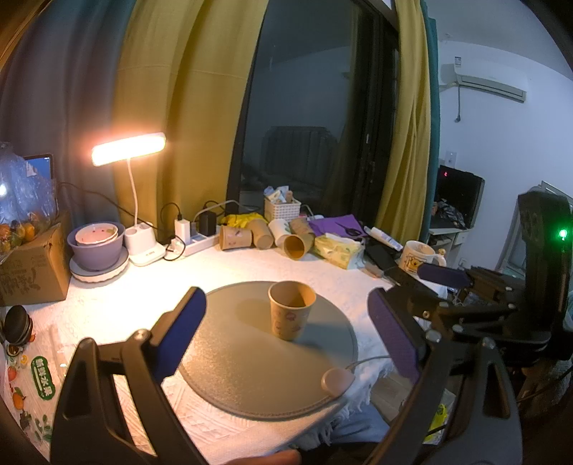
Can you tell how far the point at <222, 316> is from the camera, in centimetres? Just the number.

37.2

Distance of the point at <376, 210> from the lens, in centimetres? Just the number.

122.9

Seen from the camera, which is farther off, the point at <272, 56> or the point at <285, 158>?

point at <285, 158>

In this picture, how far from the camera is the point at <366, 72>, in centimetres? Just the number.

103.0

Please compute the straight-line distance between the point at <347, 313> and the point at <222, 316>. (Unit: centimetres) Just the number.

24.8

Which sits further from the lens, the point at <265, 96> or the point at <347, 313>?

point at <265, 96>

Say how far the point at <272, 56> is from the point at <366, 72>. (Unit: centimetres) Just the number.

72.3

